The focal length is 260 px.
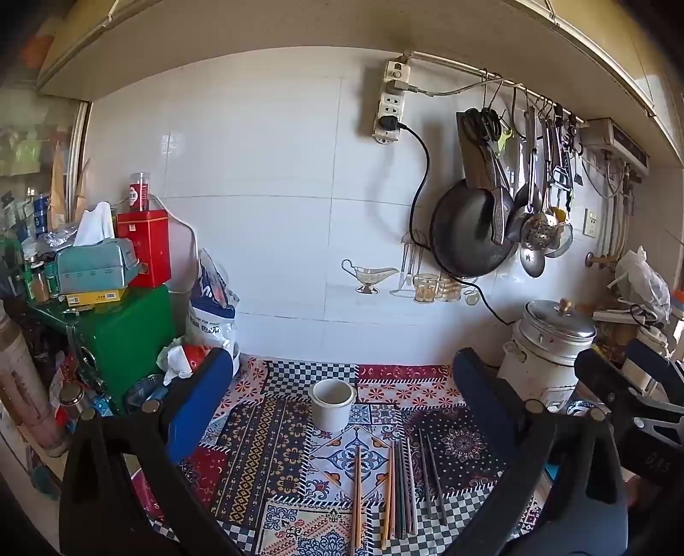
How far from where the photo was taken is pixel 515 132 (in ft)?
1.614

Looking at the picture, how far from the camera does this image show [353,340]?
0.665 meters

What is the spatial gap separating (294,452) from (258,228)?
1.626ft

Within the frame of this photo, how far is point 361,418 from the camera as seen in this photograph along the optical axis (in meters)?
0.545

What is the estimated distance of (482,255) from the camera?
53.3cm

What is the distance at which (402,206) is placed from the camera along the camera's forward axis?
56.8 centimetres

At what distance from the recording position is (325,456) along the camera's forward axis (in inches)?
17.00

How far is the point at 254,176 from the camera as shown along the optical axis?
1.789 feet

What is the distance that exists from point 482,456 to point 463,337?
340 mm

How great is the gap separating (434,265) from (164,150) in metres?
0.757

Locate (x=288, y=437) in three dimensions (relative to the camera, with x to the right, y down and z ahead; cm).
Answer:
(-11.5, 34.1, 47.2)

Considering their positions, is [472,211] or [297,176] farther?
[297,176]

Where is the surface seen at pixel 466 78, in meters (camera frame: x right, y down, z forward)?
(0.305, -0.484, 0.458)

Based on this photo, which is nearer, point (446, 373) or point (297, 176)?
point (297, 176)

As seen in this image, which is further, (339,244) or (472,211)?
(339,244)

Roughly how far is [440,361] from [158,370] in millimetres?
760

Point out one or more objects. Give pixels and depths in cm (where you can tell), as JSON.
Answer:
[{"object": "metal lid", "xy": [551, 318], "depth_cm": 47.1}, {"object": "white cup", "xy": [333, 403]}, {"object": "red tin", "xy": [145, 244], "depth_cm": 49.7}, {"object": "chopsticks", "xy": [400, 487], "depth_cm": 35.9}, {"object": "desk", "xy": [436, 381], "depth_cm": 66.4}, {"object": "green box", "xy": [128, 332], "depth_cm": 41.2}]

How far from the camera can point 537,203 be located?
475 mm
